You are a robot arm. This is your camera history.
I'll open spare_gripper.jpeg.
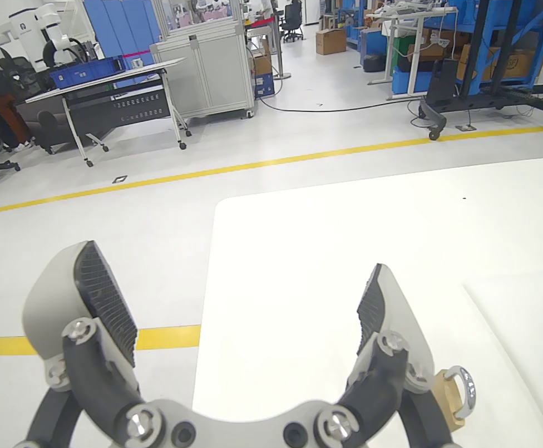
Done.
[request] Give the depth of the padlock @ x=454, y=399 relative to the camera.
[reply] The camera is 0.22 meters from the padlock @ x=454, y=399.
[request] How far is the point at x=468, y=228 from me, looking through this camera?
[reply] Approximately 0.40 meters.
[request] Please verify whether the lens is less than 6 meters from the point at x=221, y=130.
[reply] Yes.
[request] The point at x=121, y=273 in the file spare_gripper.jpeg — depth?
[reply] 1.43 meters, roughly.
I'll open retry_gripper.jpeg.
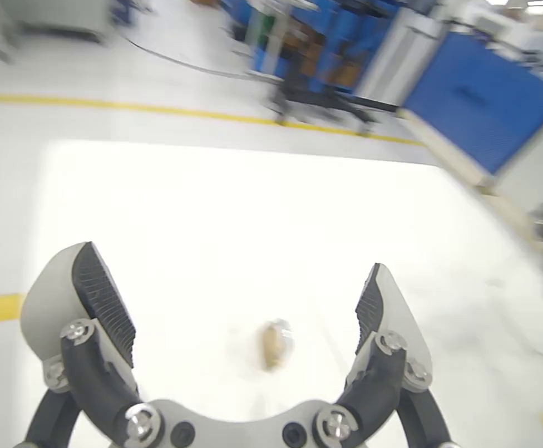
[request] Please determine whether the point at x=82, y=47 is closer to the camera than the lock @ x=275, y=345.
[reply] No.
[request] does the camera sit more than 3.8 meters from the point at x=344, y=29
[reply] No.
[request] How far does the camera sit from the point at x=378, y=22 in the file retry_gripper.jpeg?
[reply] Somewhere near 2.66 meters.
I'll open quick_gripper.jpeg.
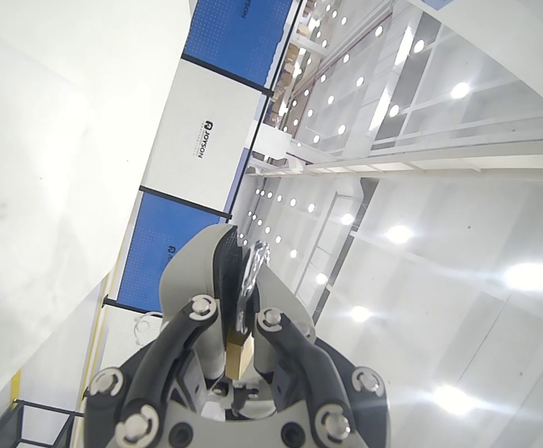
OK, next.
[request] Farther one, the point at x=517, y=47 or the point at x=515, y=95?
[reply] The point at x=515, y=95, I'd say.
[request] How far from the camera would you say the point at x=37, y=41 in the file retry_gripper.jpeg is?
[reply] About 2.05 meters.
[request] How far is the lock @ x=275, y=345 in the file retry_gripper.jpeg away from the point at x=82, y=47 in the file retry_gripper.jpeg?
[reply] Approximately 3.04 meters.
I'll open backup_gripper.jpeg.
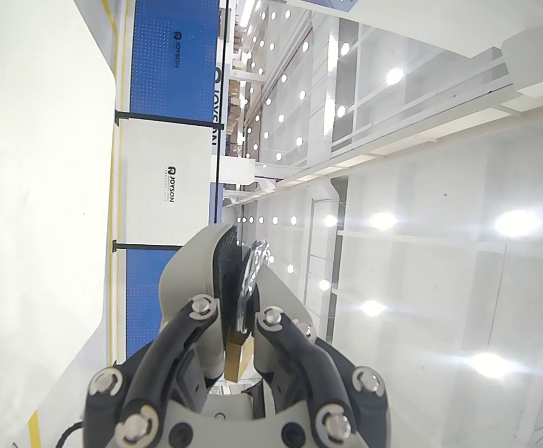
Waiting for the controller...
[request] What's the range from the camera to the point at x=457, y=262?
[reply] Close to 5.43 meters.
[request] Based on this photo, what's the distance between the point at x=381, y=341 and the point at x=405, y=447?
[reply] Best guess: 2.49 meters.
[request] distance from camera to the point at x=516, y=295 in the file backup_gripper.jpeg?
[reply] Roughly 4.59 meters from the viewpoint.
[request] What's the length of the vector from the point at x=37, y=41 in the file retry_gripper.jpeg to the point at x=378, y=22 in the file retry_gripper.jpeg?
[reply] I'd say 3.04 meters.
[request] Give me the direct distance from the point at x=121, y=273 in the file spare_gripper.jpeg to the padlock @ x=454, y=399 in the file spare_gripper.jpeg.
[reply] Somewhere around 1.59 meters.
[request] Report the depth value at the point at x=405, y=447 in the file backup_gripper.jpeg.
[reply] It's 5.83 meters away.
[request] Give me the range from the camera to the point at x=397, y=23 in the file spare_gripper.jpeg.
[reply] Looks like 2.70 meters.
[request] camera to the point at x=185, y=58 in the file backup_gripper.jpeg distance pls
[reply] 2.99 meters, roughly.
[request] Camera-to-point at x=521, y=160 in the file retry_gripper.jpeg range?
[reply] Looks like 2.81 meters.
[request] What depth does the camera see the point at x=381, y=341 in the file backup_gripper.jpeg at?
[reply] Roughly 6.74 meters from the viewpoint.
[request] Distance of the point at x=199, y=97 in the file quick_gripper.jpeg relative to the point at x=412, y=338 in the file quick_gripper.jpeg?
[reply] My estimate is 6.29 meters.
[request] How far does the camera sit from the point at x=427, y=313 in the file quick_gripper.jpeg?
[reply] The camera is 5.76 meters from the point at x=427, y=313 in the file quick_gripper.jpeg.
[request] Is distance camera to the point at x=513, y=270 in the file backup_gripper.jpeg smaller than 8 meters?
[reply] Yes.
